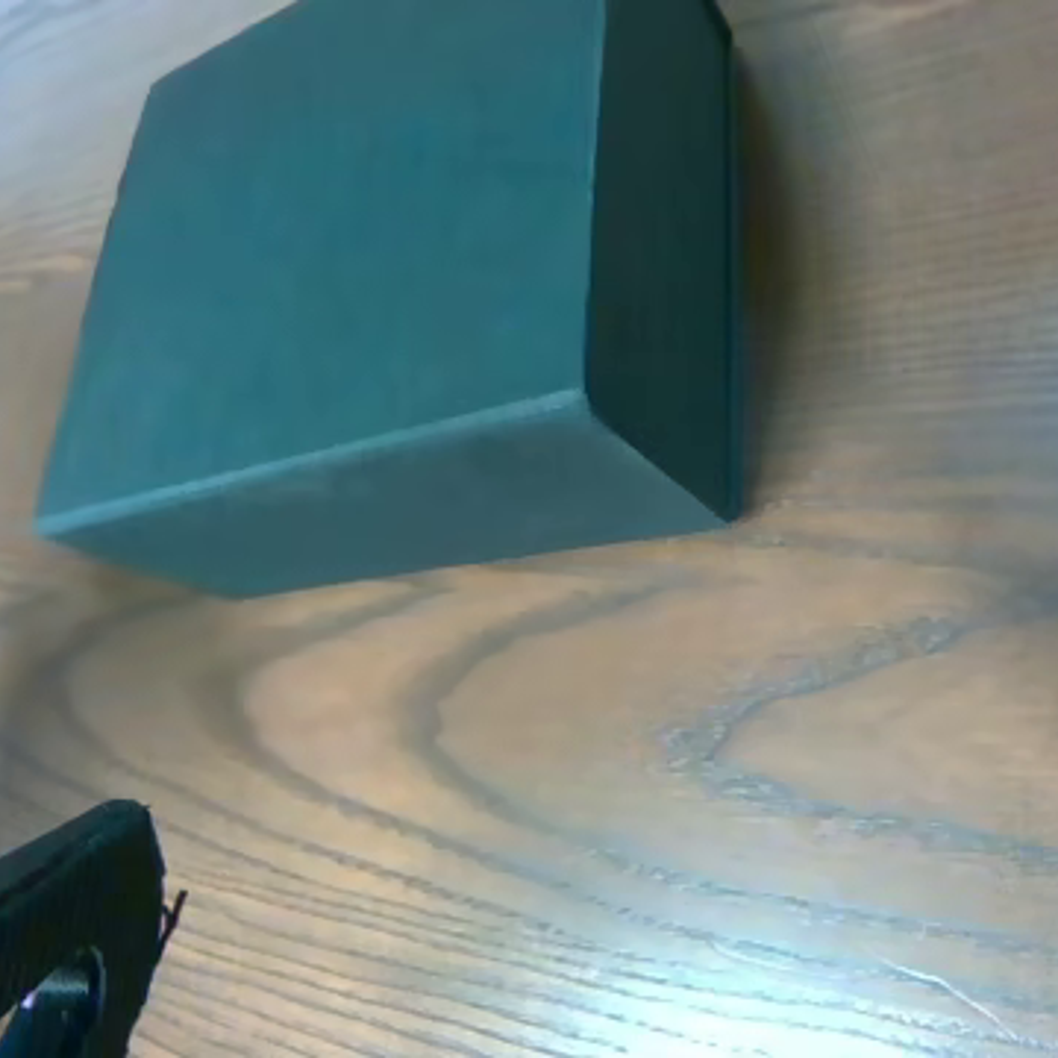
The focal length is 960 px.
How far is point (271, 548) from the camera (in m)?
0.296
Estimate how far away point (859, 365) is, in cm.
26.4
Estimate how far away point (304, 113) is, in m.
0.288
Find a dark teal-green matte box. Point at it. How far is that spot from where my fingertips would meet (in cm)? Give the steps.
Where the fingertips would meet: at (609, 875), depth ≈ 9.5 cm
Dark teal-green matte box: at (407, 380), depth ≈ 22.5 cm
Forward = object depth - fingertip depth = 22.5 - 9.5 = 13.0 cm
Right of the fingertips ≈ -4.8 cm
Down from the fingertips ≈ -6.9 cm
Straight-line distance = √(forward² + right² + down²) = √(13.0² + (-4.8)² + (-6.9)²) = 15.5 cm
